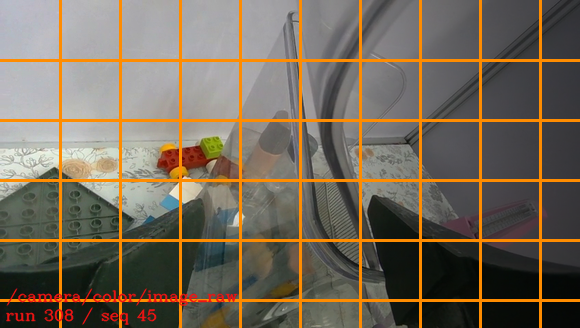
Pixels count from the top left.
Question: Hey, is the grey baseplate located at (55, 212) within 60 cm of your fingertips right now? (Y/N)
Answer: Y.

